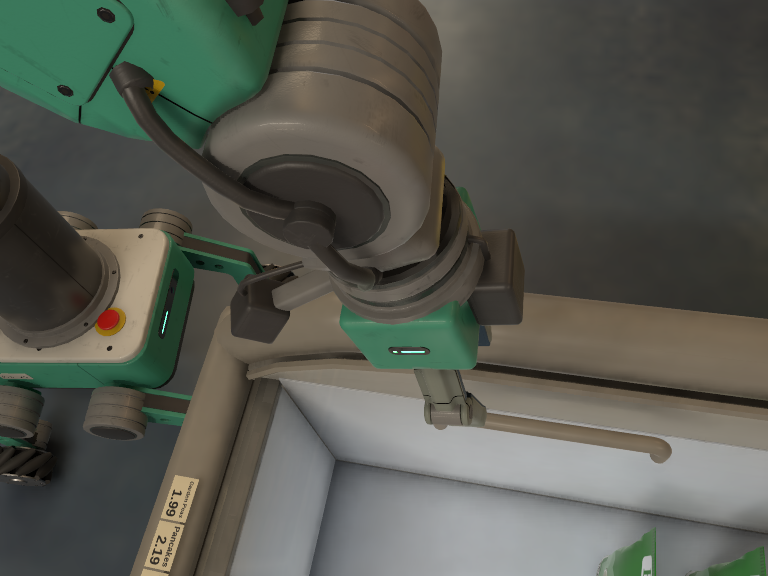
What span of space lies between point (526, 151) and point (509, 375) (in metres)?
1.118

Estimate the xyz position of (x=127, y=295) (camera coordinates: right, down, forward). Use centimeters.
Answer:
(-39.2, 1.1, 98.0)

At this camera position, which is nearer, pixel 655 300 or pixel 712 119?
pixel 655 300

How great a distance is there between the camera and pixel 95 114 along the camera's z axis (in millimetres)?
185

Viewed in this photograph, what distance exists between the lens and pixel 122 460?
4.174 feet

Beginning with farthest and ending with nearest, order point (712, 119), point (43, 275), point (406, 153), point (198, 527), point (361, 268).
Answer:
point (712, 119) > point (43, 275) > point (198, 527) > point (361, 268) > point (406, 153)

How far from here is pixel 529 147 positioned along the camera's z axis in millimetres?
1533

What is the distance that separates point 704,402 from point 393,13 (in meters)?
0.406

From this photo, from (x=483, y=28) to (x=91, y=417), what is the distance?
1.395 meters

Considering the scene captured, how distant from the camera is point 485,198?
1.476m

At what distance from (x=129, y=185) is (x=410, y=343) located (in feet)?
4.999

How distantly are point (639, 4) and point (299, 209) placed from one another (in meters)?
1.848

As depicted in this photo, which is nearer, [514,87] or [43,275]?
[43,275]

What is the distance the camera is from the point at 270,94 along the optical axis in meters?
0.174

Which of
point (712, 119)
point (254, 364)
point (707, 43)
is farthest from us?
point (707, 43)

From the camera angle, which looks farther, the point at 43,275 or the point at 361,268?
the point at 43,275

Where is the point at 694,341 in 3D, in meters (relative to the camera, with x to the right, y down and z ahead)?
(0.229, 0.039, 0.472)

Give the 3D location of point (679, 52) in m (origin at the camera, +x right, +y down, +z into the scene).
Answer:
(0.748, -0.597, 1.624)

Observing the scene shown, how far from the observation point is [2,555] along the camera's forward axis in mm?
1209

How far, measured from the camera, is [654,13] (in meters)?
1.701

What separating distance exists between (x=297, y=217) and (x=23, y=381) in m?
1.014

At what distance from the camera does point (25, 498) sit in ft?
4.127

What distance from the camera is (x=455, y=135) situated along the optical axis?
1.578 metres
